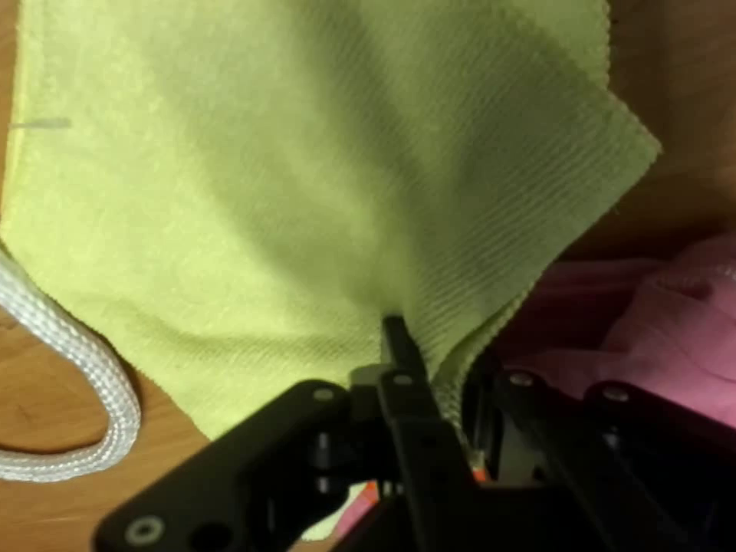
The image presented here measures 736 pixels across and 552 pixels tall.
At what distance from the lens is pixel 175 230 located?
0.17 metres

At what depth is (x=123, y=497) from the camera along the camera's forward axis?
1.052 ft

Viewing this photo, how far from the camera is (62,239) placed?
18.1cm

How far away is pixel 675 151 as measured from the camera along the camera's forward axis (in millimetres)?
157

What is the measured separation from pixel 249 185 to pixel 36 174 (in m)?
0.07

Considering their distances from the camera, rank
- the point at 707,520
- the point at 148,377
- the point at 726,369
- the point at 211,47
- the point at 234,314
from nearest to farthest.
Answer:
the point at 707,520 < the point at 211,47 < the point at 726,369 < the point at 234,314 < the point at 148,377

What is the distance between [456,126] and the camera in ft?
0.45

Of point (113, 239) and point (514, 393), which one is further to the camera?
point (113, 239)

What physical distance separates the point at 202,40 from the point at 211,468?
0.332 ft

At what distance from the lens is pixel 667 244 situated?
0.18 m

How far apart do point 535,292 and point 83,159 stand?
14.7 centimetres

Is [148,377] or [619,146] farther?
[148,377]

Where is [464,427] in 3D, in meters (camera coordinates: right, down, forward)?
(0.024, 0.039, 0.146)

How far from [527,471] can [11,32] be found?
0.16 m

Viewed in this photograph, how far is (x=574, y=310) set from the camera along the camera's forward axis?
7.45 inches

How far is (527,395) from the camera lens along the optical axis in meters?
0.12

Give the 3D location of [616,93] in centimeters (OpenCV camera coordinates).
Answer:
(6.2, -4.6, 14.7)
